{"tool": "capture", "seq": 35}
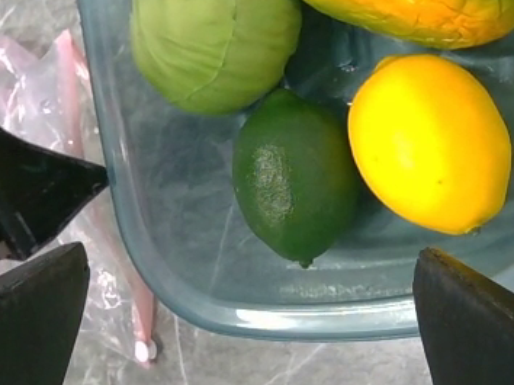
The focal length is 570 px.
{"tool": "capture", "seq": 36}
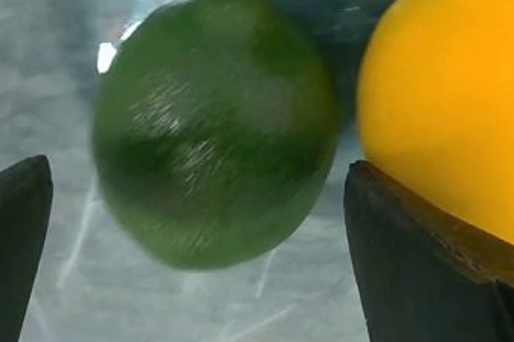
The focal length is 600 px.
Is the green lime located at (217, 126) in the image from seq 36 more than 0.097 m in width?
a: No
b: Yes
a: No
